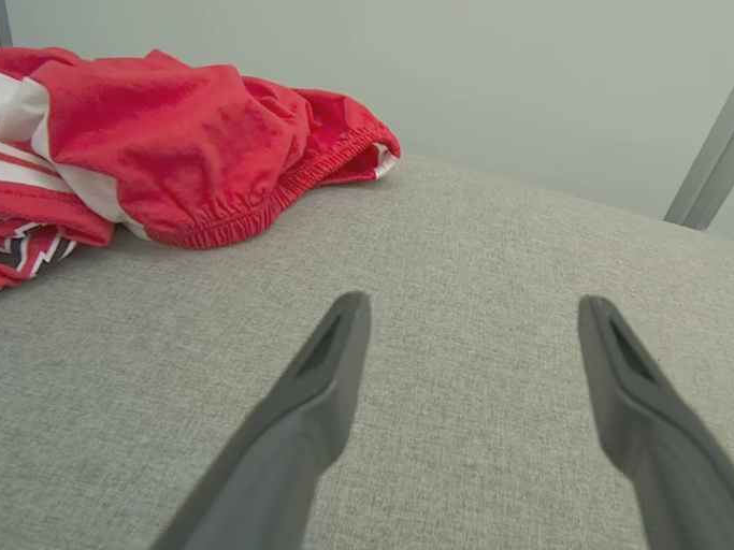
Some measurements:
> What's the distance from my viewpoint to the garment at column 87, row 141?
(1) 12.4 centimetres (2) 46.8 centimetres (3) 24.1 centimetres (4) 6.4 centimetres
3
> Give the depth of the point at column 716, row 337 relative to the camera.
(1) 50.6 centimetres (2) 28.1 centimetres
2
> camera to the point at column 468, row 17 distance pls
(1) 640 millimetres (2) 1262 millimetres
1
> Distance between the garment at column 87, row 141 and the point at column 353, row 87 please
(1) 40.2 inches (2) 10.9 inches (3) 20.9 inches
3
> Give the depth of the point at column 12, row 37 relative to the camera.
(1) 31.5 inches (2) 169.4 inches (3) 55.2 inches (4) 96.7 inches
1
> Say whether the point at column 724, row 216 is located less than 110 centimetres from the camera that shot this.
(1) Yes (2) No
1
